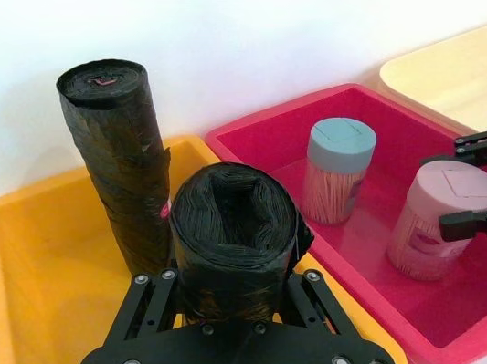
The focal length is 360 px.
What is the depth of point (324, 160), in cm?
28.1
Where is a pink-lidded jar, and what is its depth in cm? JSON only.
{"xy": [447, 186], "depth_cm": 23.7}
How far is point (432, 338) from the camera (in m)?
0.250
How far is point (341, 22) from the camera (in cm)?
33.8
